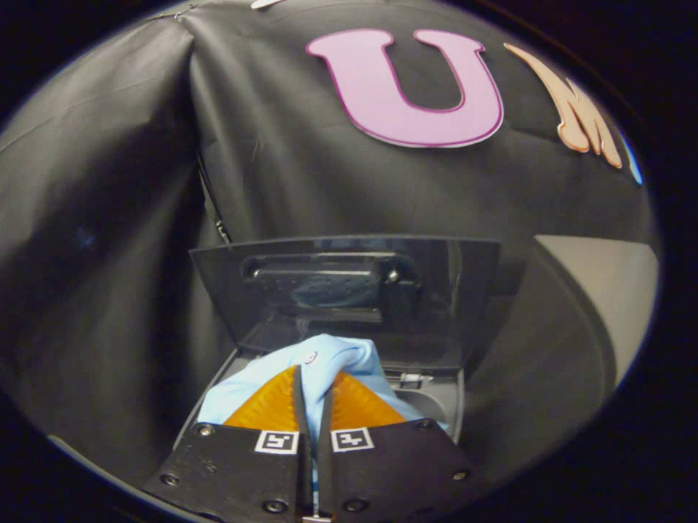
Input: which one is more distant the washing machine lid near column 347, row 290 or the point at column 294, row 97
Output: The point at column 294, row 97
Input: what depth is the point at column 163, row 179 at
Roughly is fine.
Output: Approx. 28 cm
Input: Tell me the distance from the camera to the point at column 465, row 264. Roughly is fine.
Output: Approx. 19 cm
Input: How far off is the point at column 395, row 290 from whoever took this picture? Roughly is fine.
Output: Approx. 21 cm
Input: Estimate the camera's range to the point at column 309, row 294. Roughly is fine.
Output: Approx. 23 cm
Input: Is it more than 34 cm from the camera to the point at column 219, row 272? (Y/N)
Output: N
Input: What depth does the camera see the point at column 126, row 186 at? Roughly is fine.
Output: Approx. 21 cm
Input: Please estimate how far the point at column 163, row 179 lies from the washing machine lid near column 347, row 290. Roughly is fine.
Output: Approx. 35 cm
